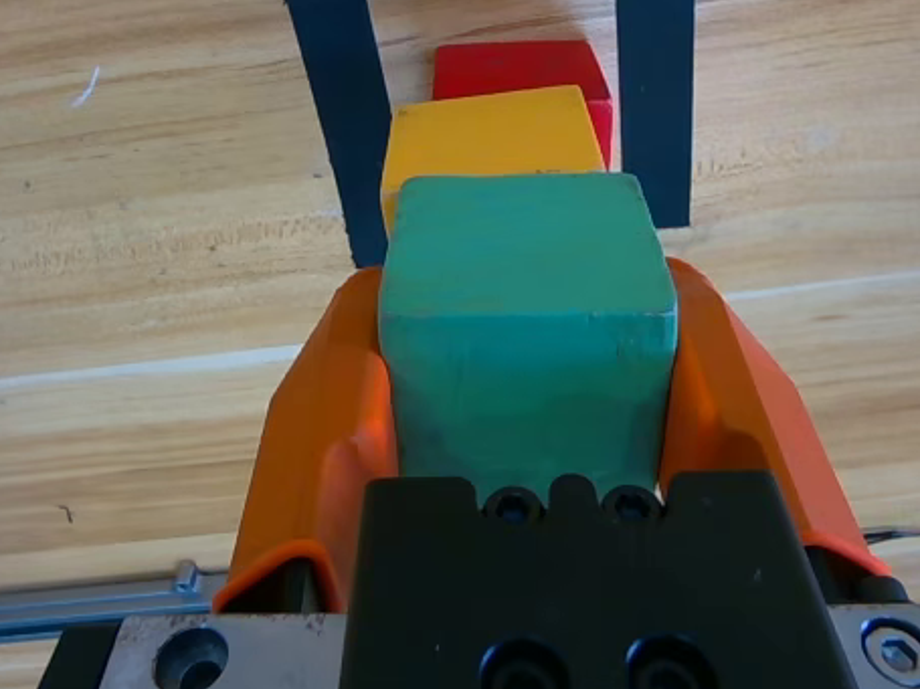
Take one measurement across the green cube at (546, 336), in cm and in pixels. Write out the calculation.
Actual size ≈ 4.1 cm
Edge pixels: (381, 341), (678, 333)
Size in the image = √((678 − 381)² + (341 − 333)²) = 297 px
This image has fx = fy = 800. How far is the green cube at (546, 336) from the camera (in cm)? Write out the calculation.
Depth = focal length × actual size ÷ size in the image = 800 × 4.1 ÷ 297 = 11.0 cm
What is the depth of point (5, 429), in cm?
28.3
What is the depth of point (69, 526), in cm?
31.3
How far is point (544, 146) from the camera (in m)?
0.15
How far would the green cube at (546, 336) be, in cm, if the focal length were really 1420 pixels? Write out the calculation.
Depth = focal length × actual size ÷ size in the image = 1420 × 4.1 ÷ 297 = 19.6 cm
